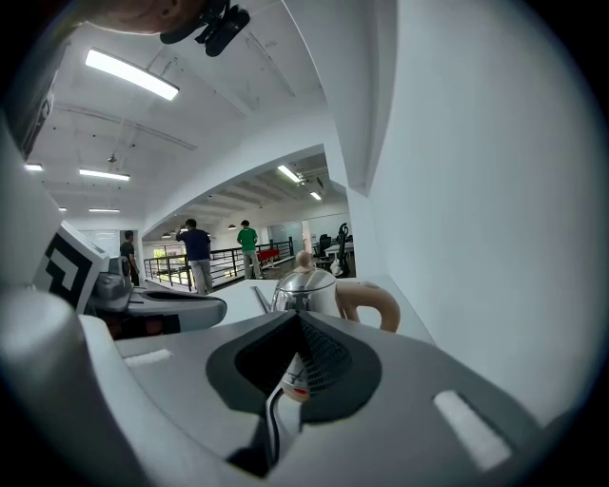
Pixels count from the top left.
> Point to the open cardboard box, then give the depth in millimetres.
No open cardboard box in view, so I can't say.
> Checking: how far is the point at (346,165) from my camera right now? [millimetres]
Approximately 877 mm.
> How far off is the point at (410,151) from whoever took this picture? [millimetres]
Approximately 252 mm.
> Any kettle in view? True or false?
True.
